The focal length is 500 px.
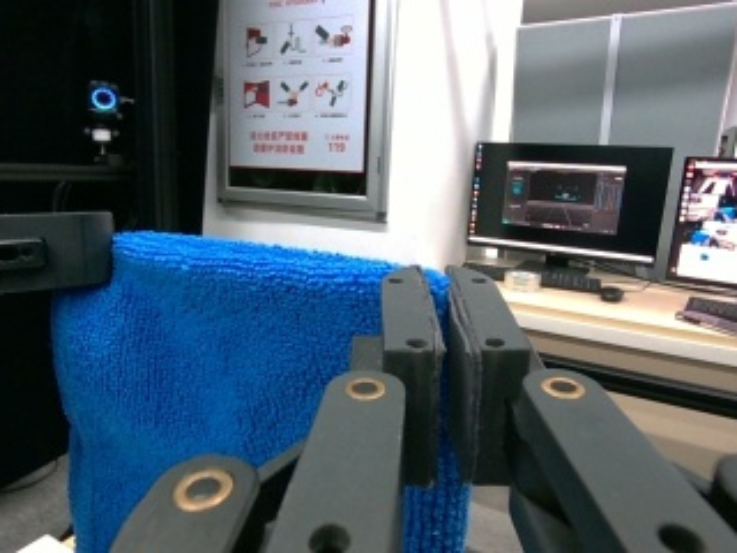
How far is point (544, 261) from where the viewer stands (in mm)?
1753

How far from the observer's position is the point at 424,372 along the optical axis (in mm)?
77

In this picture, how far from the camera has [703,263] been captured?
1.38 metres

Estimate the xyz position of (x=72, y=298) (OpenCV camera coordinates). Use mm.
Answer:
(-102, 8, 176)

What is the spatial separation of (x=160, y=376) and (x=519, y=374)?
0.13m

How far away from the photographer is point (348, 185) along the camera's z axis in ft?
4.84

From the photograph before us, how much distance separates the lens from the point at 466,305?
0.09m

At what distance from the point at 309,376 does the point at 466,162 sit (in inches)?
65.64

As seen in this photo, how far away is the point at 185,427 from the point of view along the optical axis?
0.548ft

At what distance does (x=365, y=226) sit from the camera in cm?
147.8

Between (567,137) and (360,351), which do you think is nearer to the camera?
(360,351)

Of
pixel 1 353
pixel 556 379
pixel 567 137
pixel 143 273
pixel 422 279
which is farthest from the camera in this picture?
pixel 567 137

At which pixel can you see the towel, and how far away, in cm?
(233, 355), 15.2 cm

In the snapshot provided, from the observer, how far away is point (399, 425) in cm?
6.2

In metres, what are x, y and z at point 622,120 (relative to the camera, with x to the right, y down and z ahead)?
(0.860, -0.525, 1.646)

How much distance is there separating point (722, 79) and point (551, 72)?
52.3 cm

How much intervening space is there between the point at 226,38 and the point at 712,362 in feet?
5.35

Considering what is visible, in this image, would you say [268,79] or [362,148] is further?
[268,79]
